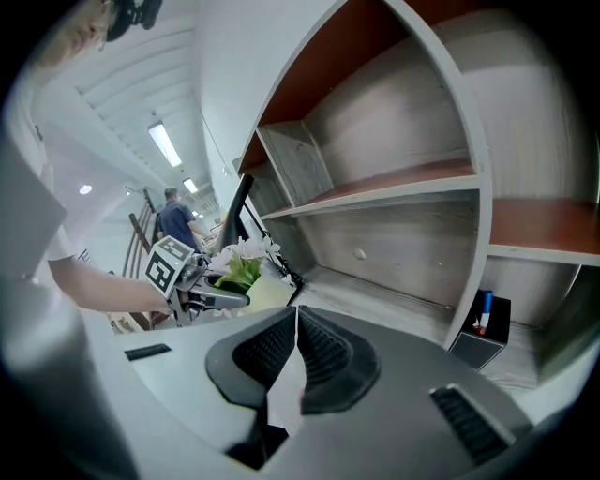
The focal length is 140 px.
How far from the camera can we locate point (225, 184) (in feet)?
5.735

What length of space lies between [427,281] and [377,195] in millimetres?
295

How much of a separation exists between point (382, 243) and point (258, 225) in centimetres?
41.9

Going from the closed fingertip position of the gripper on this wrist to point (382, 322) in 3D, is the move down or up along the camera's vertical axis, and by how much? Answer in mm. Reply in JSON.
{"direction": "down", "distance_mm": 168}

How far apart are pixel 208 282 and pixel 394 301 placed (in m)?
0.467

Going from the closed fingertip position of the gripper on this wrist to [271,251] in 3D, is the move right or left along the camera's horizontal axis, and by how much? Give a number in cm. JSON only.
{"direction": "left", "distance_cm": 6.8}

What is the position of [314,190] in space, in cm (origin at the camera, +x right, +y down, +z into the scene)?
(3.3, -12.0, 33.8)

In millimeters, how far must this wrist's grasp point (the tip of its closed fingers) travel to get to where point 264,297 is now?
174

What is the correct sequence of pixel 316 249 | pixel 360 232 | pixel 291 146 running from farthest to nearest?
1. pixel 316 249
2. pixel 360 232
3. pixel 291 146

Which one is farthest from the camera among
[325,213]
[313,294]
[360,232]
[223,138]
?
[223,138]

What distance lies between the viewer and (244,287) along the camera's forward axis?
0.860 ft

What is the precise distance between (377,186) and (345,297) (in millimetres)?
395

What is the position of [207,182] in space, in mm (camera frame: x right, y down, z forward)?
(-2681, -1636, 3481)

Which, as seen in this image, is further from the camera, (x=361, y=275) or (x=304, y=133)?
(x=361, y=275)

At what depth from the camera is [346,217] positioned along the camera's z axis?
0.399m

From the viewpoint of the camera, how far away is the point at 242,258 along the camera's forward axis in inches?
11.38

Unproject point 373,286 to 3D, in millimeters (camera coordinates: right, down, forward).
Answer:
(245, 159, 434)

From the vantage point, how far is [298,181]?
31.4 cm

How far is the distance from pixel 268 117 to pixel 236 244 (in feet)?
1.230

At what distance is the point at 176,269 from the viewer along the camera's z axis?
0.587ft

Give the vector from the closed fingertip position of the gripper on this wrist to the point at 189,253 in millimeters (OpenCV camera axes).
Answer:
(-201, -26, 119)

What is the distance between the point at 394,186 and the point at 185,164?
376.4 cm

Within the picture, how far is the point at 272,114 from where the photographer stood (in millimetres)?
234

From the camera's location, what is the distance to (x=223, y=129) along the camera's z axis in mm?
863

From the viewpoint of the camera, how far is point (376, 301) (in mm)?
380

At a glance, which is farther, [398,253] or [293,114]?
[398,253]

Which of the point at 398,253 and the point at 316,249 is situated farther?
the point at 316,249
